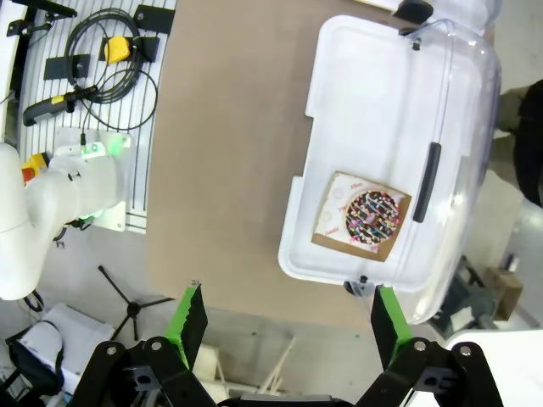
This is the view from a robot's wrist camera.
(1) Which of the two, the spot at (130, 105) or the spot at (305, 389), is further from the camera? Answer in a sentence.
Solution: Of the spot at (130, 105) and the spot at (305, 389), the more distant from the viewpoint is the spot at (305, 389).
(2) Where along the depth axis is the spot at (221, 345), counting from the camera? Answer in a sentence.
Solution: The distance from the camera to the spot at (221, 345) comes out to 1688 mm.
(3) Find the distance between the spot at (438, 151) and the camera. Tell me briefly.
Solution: The spot at (438, 151) sits 299 mm from the camera.
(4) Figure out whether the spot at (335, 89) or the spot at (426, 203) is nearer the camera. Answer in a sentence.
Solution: Of the spot at (426, 203) and the spot at (335, 89), nearest the camera position is the spot at (426, 203).
